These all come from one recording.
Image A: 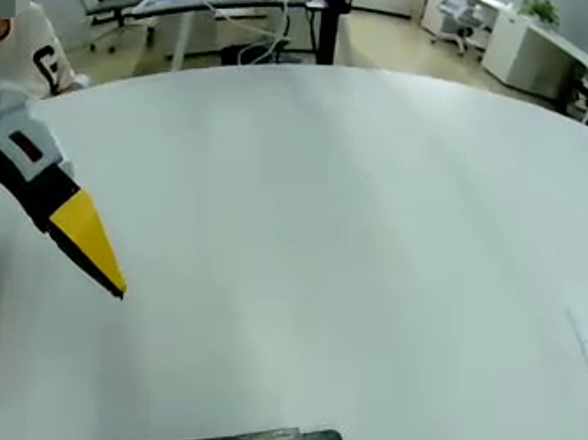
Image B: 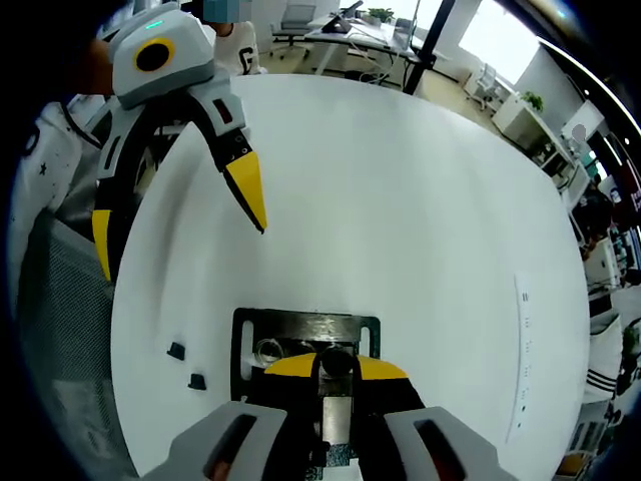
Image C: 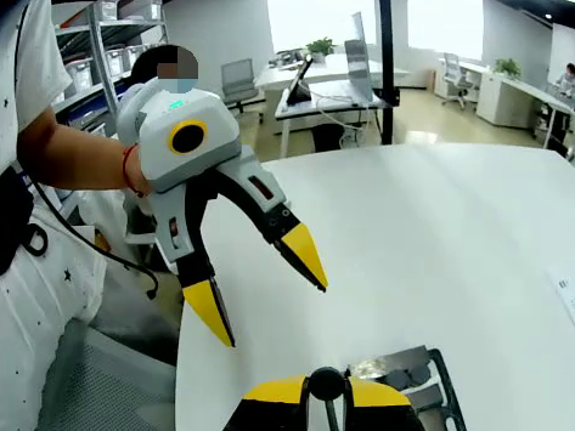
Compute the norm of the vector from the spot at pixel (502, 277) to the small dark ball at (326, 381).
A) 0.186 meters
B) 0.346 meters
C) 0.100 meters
B
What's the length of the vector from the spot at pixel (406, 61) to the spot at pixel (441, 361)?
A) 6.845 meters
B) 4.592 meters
B
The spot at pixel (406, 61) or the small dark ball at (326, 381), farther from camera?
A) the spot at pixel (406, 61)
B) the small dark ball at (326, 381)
A
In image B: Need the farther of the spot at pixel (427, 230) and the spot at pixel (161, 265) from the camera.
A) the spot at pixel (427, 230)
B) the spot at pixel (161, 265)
A
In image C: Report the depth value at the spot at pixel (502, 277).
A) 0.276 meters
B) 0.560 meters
A
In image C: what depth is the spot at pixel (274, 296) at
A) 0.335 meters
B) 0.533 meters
A
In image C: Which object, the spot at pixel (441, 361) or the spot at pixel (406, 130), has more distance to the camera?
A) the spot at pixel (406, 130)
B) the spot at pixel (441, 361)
A
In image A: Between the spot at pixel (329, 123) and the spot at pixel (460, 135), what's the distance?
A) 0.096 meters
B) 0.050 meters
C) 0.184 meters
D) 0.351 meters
C
